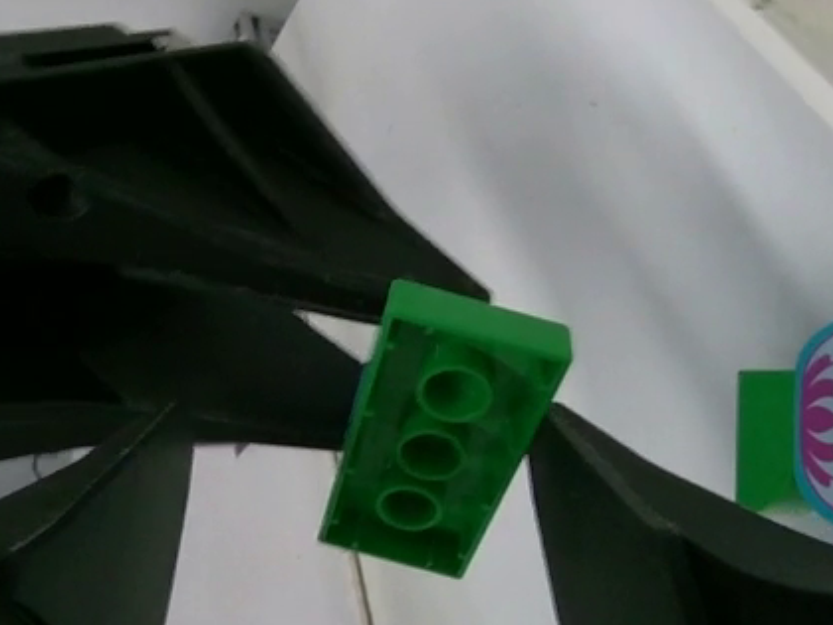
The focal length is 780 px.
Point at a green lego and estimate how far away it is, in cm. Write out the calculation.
Position in the image: (449, 425)
Opposite edges: (354, 408), (522, 456)
Span in the image = sqrt((522 - 354)^2 + (456 - 408)^2) = 175 px
True span ≈ 3.2 cm
Depth = focal length * true span / span in the image = 780 * 3.2 / 175 = 14.3 cm
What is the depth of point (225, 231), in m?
0.139
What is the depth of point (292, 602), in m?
0.528
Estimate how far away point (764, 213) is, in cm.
29.5
